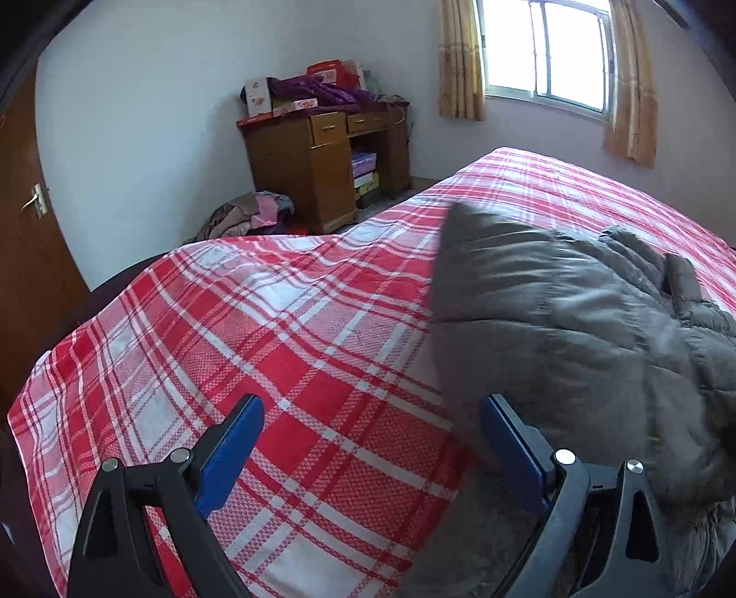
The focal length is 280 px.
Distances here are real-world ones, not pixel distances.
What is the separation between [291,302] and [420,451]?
0.165 meters

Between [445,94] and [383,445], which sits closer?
[383,445]

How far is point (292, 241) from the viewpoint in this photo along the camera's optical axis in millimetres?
389

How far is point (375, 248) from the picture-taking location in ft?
1.040

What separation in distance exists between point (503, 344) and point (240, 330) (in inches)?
7.48

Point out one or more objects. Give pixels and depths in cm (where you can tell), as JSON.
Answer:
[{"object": "curtained window", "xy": [548, 51]}, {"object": "wooden desk", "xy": [322, 157], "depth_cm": 130.5}, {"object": "brown door", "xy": [28, 221]}, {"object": "plaid sheet", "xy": [276, 331], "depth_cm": 21.6}]

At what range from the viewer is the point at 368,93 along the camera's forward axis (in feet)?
4.421

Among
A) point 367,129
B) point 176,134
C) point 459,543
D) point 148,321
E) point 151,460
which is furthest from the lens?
point 367,129

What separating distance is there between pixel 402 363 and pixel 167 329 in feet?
0.740

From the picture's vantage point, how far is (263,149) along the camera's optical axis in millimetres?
1348

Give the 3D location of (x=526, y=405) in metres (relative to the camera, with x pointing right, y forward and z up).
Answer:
(0.069, 0.109, -0.040)

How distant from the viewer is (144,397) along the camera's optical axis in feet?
0.560

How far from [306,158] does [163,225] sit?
2.776 ft

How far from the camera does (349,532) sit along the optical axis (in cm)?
11.6

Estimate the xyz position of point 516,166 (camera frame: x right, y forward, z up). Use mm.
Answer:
(447, 698, 462)

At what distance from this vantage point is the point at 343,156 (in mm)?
1419

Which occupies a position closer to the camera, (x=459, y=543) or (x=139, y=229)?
(x=459, y=543)

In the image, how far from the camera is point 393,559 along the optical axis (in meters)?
0.103
